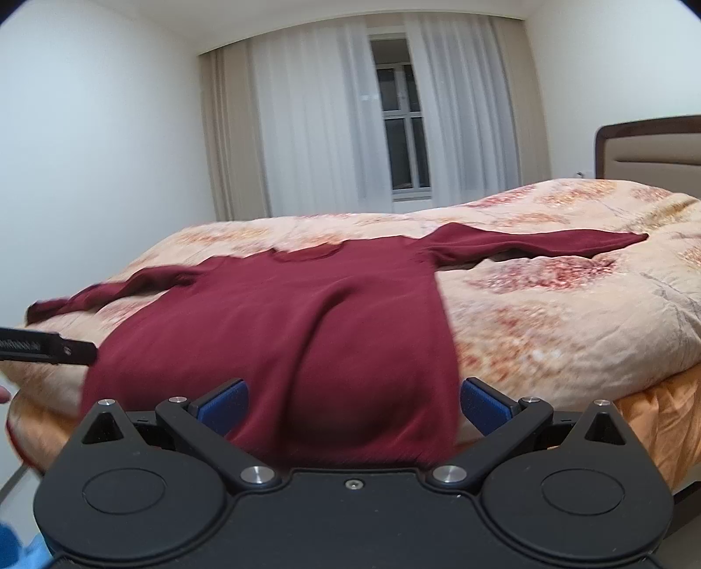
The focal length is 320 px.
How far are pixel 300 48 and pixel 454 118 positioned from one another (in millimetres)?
1601

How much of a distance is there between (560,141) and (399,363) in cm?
298.8

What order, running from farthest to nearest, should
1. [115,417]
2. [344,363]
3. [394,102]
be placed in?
[394,102]
[344,363]
[115,417]

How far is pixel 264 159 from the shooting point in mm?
2800

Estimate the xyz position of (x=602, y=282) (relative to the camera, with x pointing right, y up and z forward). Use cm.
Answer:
(29.5, 2.2, 31.0)

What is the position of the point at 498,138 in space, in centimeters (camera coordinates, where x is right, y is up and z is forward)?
(131.3, 148.0, 253.5)

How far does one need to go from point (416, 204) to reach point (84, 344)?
297.6cm

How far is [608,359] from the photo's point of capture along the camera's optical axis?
210 mm

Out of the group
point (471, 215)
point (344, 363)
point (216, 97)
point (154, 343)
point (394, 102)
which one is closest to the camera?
point (344, 363)

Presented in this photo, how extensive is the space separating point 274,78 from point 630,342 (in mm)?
3298

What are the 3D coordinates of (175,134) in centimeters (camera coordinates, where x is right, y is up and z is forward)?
(-148.5, 138.2, 217.8)

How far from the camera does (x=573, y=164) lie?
207.6 cm

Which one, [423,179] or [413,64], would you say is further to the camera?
[423,179]

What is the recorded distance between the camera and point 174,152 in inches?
85.87

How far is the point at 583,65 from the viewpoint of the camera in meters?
1.476

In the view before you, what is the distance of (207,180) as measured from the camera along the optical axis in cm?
272.9

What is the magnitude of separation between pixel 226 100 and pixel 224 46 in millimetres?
652

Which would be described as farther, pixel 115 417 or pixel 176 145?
pixel 176 145

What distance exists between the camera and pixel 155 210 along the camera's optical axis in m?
2.001

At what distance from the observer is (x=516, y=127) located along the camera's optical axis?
2.436 metres

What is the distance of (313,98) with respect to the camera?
8.454 feet

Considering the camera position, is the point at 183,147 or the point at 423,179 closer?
the point at 183,147

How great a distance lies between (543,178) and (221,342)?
3.167 m
